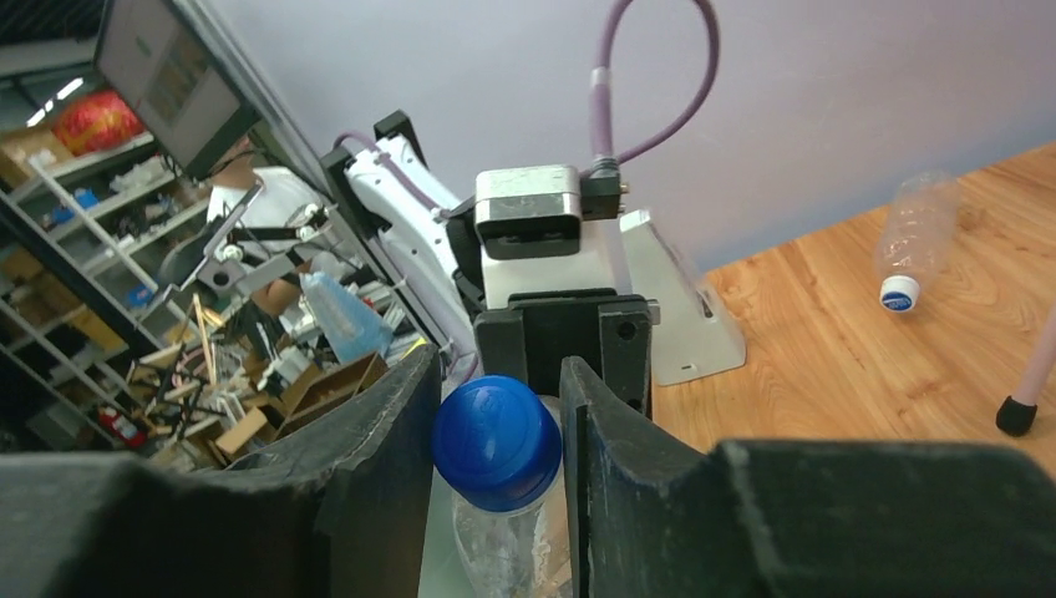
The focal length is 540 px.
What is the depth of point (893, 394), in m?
0.47
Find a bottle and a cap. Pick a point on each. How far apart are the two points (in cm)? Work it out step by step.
Bottle: pixel (914, 243), depth ~ 54.4 cm
Cap: pixel (496, 435), depth ~ 11.9 cm
Gap in the image plane ~ 41.7 cm
Depth gap = 54.4 - 11.9 = 42.5 cm
Straight-line distance = sqrt(gap in the image plane**2 + depth gap**2) = sqrt(41.7**2 + 42.5**2) = 59.5 cm
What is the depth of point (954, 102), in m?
0.66
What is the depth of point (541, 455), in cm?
11.9
